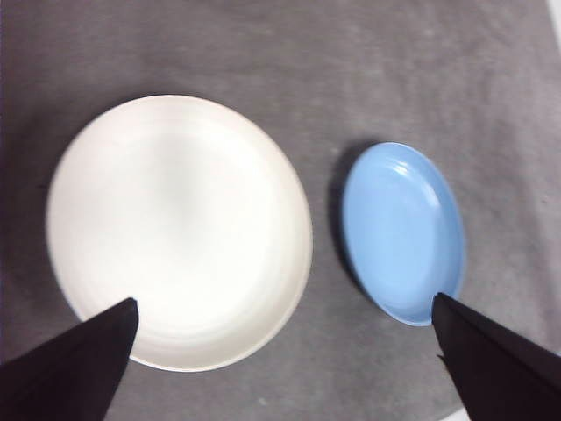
The estimated depth of the blue plate at pixel (401, 232) from the camera is 45.3 centimeters.
Of pixel (355, 323) and pixel (250, 317), the one in front from the camera's view is pixel (250, 317).
In this photo, of pixel (351, 382) and pixel (124, 167), the one closer to the camera is pixel (124, 167).
Measured from the camera, the white plate at pixel (179, 231) is 31.2 centimeters away.
Taking depth into account, pixel (60, 196) and the white plate at pixel (179, 231) are 8.6 centimeters apart.
As the crow flies, pixel (124, 167) to the blue plate at pixel (401, 232) is 30.2 centimeters.
Of the two, pixel (60, 196) and pixel (141, 146), the one nearest the camera is pixel (60, 196).
The camera sees pixel (199, 164) at a depth of 33.2 centimeters.
